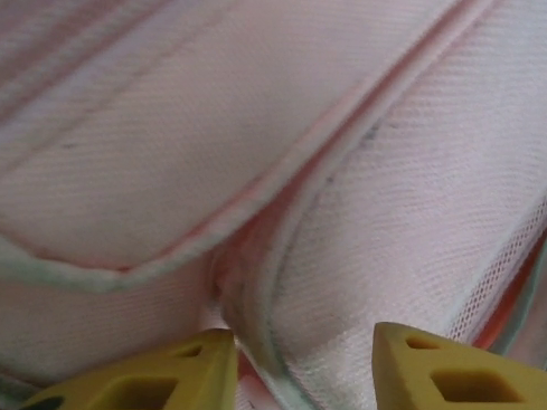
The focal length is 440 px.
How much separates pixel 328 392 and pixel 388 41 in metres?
0.079

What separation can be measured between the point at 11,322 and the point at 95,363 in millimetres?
17

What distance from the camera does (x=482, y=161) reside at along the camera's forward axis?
0.352ft

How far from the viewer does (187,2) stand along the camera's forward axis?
0.060m

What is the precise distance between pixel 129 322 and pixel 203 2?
0.179ft

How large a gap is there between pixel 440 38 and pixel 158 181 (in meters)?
0.064

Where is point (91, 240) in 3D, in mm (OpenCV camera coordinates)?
(-27, 5, 66)

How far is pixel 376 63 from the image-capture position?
0.265 ft

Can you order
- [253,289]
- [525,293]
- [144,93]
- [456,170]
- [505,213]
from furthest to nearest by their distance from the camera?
[525,293]
[505,213]
[456,170]
[253,289]
[144,93]

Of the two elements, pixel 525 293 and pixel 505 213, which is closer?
pixel 505 213

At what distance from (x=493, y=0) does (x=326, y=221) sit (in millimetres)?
62

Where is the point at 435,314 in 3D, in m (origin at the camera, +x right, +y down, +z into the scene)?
(0.044, 0.030, 0.118)

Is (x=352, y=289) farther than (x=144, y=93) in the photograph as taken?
Yes

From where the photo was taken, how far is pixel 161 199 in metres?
0.070

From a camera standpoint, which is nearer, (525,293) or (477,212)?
(477,212)

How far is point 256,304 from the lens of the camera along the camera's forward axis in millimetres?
81

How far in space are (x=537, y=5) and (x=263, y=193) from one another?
84mm

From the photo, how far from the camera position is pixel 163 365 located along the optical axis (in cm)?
7.6

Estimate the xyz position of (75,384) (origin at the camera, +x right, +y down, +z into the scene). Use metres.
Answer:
(-0.031, 0.029, 0.072)

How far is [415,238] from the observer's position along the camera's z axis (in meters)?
0.103

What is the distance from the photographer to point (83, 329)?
0.074 metres

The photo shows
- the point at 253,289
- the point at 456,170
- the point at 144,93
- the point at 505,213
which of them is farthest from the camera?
the point at 505,213

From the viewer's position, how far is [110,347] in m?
0.078
